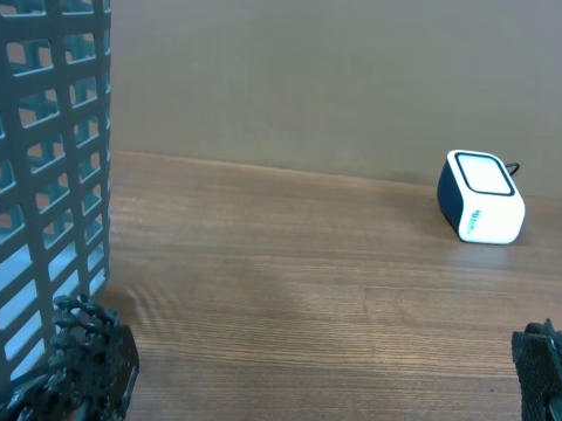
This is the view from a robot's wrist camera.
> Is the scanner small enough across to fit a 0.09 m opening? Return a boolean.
false
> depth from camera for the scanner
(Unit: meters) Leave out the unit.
0.487
